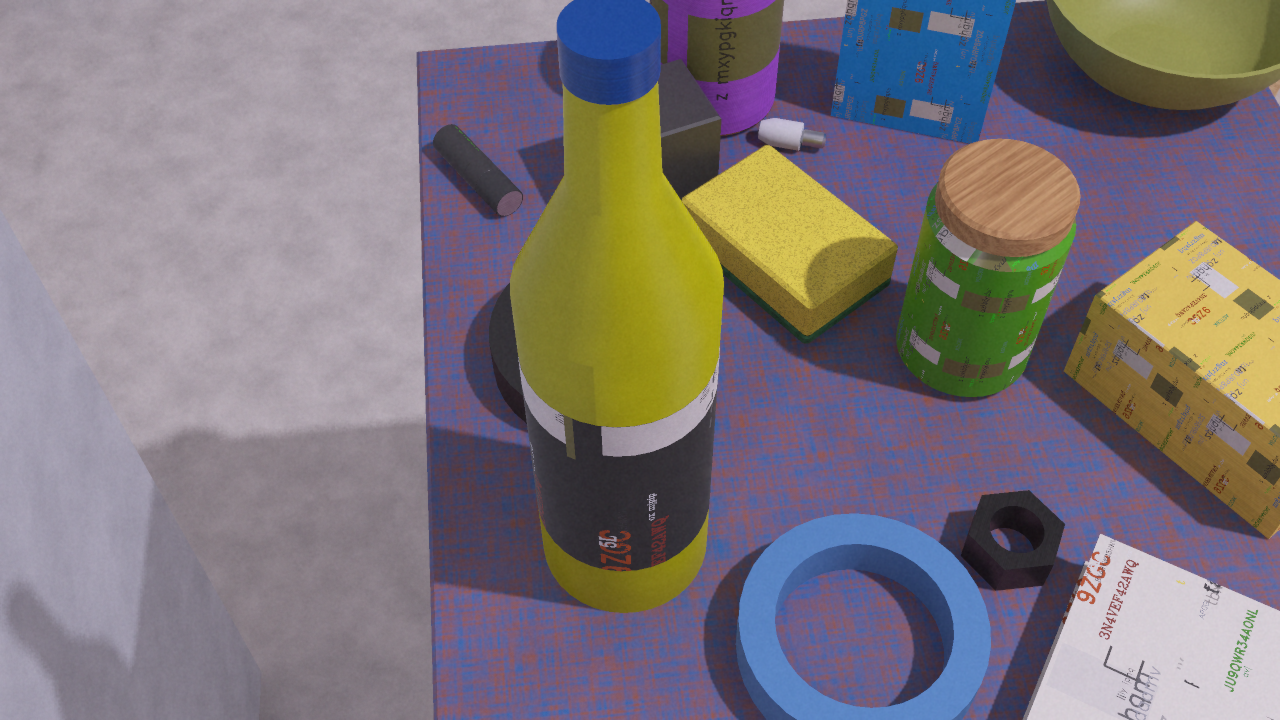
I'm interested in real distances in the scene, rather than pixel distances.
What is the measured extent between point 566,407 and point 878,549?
0.188 meters

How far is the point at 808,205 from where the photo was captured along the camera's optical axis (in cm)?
71.2

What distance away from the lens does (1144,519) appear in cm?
63.5

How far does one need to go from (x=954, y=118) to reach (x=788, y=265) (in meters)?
0.160

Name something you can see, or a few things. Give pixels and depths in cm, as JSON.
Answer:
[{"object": "battery", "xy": [478, 170], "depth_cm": 74.8}, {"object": "bottle", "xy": [618, 331], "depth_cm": 45.1}]

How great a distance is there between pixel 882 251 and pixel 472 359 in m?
0.217

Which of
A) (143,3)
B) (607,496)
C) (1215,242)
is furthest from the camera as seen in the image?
(143,3)

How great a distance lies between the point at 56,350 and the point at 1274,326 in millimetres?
808

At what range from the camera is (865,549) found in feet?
1.982

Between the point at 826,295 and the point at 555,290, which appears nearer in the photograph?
the point at 555,290

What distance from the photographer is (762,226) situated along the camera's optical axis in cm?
70.3

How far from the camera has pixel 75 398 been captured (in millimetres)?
1022

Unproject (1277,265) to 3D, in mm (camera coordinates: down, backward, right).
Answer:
(-51, -726, 342)

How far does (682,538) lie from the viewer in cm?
57.3

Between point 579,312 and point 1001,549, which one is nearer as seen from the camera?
point 579,312

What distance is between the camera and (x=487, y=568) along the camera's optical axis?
62.2cm

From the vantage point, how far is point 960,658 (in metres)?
0.568

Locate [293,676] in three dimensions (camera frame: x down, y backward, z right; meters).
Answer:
(0.356, -1.523, -0.389)
